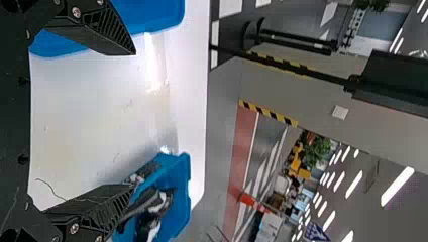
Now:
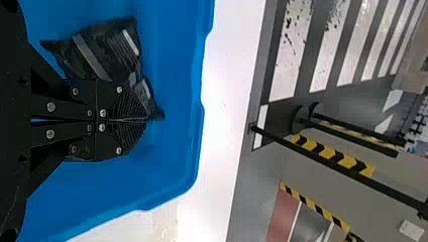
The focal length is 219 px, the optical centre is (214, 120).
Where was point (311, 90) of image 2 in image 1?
[257, 4]
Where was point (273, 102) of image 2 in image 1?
[223, 18]
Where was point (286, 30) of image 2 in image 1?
out of view
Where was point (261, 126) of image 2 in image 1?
[215, 43]
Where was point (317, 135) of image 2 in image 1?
[266, 50]
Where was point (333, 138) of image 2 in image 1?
[281, 49]
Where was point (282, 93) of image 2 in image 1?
[230, 8]
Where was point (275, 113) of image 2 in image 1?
[226, 29]
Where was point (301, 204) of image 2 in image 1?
[258, 116]
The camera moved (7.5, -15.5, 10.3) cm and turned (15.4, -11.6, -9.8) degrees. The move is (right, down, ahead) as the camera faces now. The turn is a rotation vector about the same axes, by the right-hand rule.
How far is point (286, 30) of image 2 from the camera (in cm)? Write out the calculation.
Match in image 1: out of view, so can't triangulate
Depth by eye ≈ 169.4 cm
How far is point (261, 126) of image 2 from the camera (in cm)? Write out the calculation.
Match in image 1: (215, 43)
Lens distortion: small
With the camera's turn undone = (215, 43) rotated by (-15.4, 11.6, 9.8) degrees = (267, 109)
Parallax in y = 109 − 126 = -17 px
Pixels from centre = 109 − 120 = -11 px
Depth = (focal length × move down − pixels from centre × move ahead) ÷ parallax = (219 × (-15.5) − (-11) × 10.3) ÷ (-17) = (-3394.5 − (-113.3)) ÷ (-17) = -3281.2 ÷ (-17) = 193.0 cm
